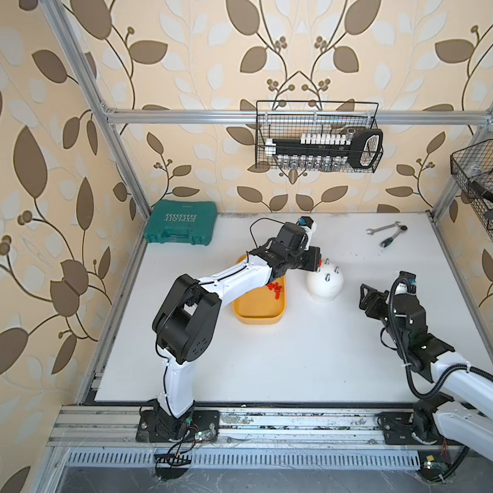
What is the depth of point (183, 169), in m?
1.111
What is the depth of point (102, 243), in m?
0.977
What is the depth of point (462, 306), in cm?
97.6
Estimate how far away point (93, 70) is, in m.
0.854
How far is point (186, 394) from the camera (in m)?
0.633
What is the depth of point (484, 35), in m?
0.784
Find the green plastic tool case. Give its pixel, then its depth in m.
(169, 222), 1.139 m
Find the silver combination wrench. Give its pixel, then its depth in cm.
(370, 231), 116.9 cm
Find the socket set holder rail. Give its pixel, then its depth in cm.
(360, 148), 85.2 cm
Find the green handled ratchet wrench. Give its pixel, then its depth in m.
(385, 242), 1.115 m
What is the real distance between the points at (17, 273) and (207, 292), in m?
0.444
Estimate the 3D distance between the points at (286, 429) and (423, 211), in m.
0.985
